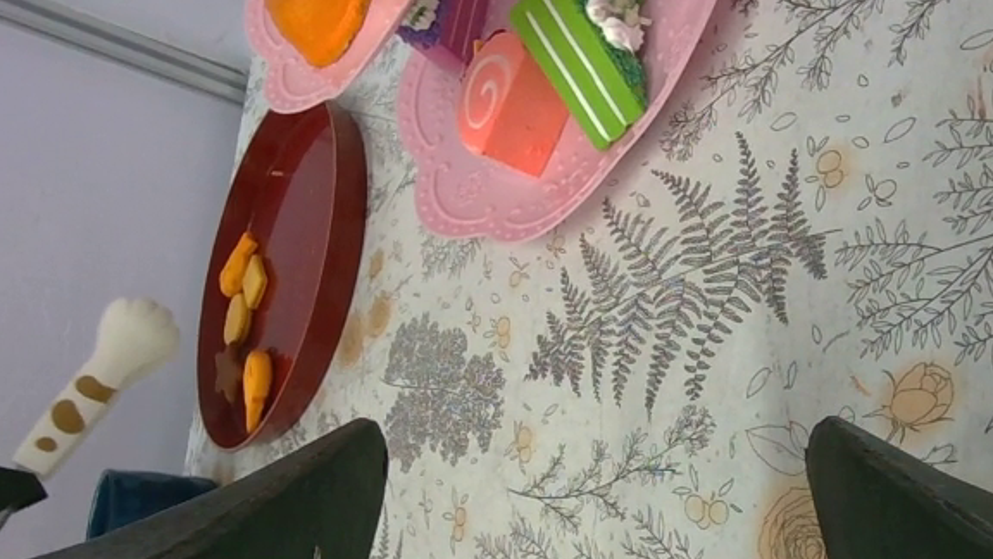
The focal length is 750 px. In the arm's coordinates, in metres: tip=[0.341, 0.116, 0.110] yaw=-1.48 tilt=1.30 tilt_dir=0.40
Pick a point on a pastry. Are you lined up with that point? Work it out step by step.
Pastry: pixel (580, 25)
Spot straight below the gripper: (867, 475)
Gap right in the image ≈ -0.079 m
Gap up in the image ≈ 0.182 m
Image right, in the arm's axes = (cos(yaw), sin(yaw)) = (cos(-1.48), sin(-1.48)) = (0.091, -0.996)
Image up, in the arm's axes = (-sin(yaw), cos(yaw)) = (0.996, 0.091)
Move = gap right · image right + gap up · image up = -0.079 · (0.091, -0.996) + 0.182 · (0.996, 0.091) = (0.174, 0.095) m
New position = tip + move = (0.341, 0.116) + (0.174, 0.095) = (0.515, 0.211) m
Distance to move = √(0.174² + 0.095²) = 0.198 m
Lined up (within 0.02 m)? 0.198 ≥ 0.02, so no
